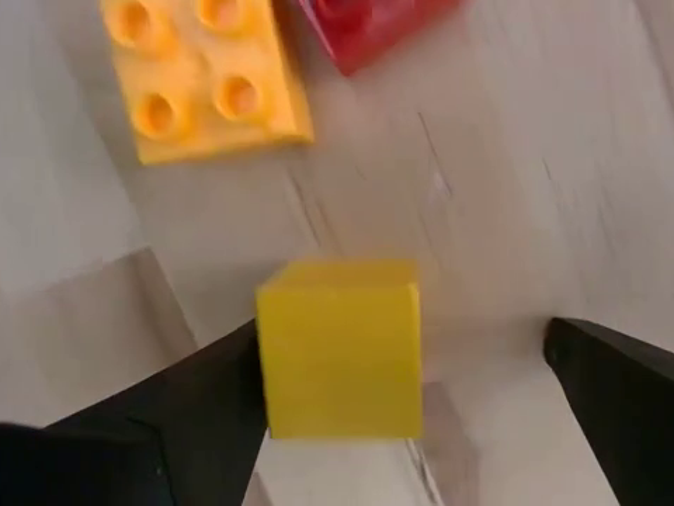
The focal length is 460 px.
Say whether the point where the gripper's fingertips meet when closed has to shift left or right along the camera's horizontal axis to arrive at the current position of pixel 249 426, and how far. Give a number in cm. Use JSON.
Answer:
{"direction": "left", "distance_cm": 3.7}

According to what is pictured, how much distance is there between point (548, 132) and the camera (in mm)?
98

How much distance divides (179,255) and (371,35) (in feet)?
0.226

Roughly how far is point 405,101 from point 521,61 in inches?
1.06

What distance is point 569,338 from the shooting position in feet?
0.310

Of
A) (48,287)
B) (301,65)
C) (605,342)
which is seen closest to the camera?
(605,342)

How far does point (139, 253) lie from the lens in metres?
0.118

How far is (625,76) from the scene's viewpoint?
0.093 metres

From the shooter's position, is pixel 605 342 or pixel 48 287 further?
pixel 48 287

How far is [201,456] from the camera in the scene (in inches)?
2.76

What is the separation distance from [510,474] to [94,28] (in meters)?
0.148

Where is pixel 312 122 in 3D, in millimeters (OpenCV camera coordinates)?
(-5, -30, 106)

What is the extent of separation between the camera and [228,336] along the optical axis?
0.307ft

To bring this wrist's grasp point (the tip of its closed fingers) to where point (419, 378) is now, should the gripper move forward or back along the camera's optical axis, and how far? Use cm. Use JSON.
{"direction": "back", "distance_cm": 2.6}

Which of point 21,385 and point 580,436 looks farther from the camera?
point 21,385

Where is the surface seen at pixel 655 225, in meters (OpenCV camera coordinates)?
(0.073, -0.006, 0.097)

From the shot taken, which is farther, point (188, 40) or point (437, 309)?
point (437, 309)

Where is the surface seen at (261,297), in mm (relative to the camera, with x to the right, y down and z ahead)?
(-13, 8, 84)

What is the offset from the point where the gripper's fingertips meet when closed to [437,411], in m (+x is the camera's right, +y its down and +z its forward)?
(0.004, 0.021, 0.005)

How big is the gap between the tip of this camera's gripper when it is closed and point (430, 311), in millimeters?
5

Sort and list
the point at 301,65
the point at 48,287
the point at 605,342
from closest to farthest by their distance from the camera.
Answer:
the point at 605,342
the point at 301,65
the point at 48,287

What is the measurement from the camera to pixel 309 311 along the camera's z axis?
0.082 metres

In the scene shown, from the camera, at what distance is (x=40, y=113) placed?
0.116m

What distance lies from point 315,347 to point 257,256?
0.124 feet

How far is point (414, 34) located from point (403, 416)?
0.258 ft

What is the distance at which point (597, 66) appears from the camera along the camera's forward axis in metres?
0.094

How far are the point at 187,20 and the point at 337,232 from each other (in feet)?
0.171
